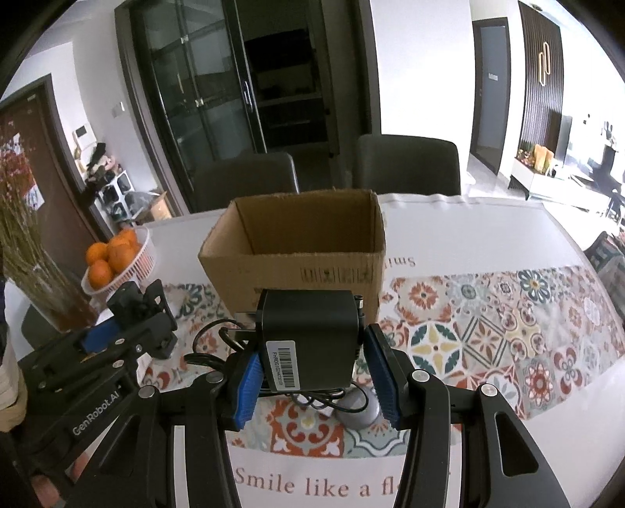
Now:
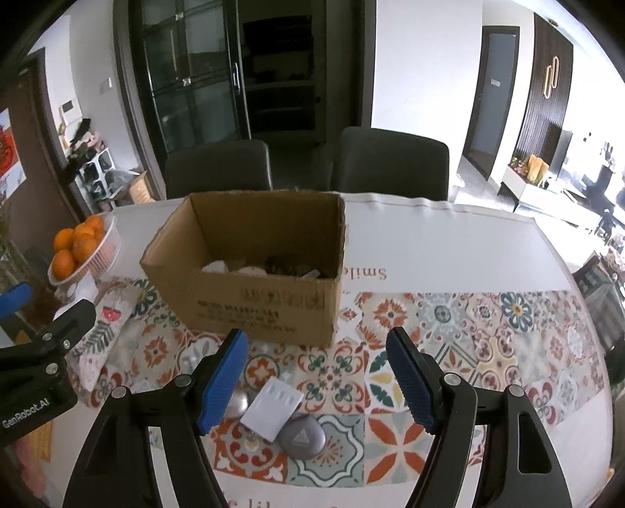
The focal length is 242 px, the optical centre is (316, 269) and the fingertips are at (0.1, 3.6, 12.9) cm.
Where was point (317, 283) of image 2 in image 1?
[367, 256]
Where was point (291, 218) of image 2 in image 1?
[330, 214]
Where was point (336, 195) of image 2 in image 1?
[368, 192]
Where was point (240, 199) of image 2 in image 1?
[284, 200]
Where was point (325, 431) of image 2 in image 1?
[376, 402]
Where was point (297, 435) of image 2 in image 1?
[352, 407]
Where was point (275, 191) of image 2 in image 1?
[315, 191]
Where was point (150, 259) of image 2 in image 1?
[208, 252]
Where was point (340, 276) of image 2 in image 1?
[384, 250]
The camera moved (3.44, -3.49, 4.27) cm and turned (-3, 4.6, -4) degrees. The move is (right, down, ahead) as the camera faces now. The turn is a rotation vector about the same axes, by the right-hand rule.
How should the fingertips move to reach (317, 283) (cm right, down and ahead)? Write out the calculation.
In image 1: (367, 256)
Lens distortion: small
With the camera's turn undone = (367, 256) rotated by (3, -4.6, 4) degrees = (348, 246)
Parallax in y = 246 - 283 = -37 px
Pixels from centre = 246 - 269 = -23 px
Depth = (focal length · move down - pixels from centre · move ahead) / parallax = (242 · (-3.49) - (-23) · 4.27) / (-37) = (-844.58 - (-98.21)) / (-37) = -746.37 / (-37) = 20.2 cm
Right of the camera = (x - centre x) · depth / focal length = (317 - 316) · 20.2 / 242 = 0.1 cm
Down from the camera = (y - centre y) · depth / focal length = (283 - 269) · 20.2 / 242 = 1.2 cm
From the fingertips = (right, down, depth) - fingertips = (0.1, 1.2, 20.2) - (0.1, 3.6, 12.9) = (0.0, -2.4, 7.3) cm
Between the fingers? no
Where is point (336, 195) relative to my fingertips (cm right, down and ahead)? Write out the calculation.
In image 1: (368, 192)
Lens distortion: too large to triangulate
Depth by eye ≈ 30.2 cm
Right of the camera ≈ 2.7 cm
Down from the camera ≈ -9.5 cm
From the fingertips = (right, down, depth) - fingertips = (2.7, -9.5, 30.2) - (0.1, 3.6, 12.9) = (2.6, -13.1, 17.3) cm
Between the fingers? no
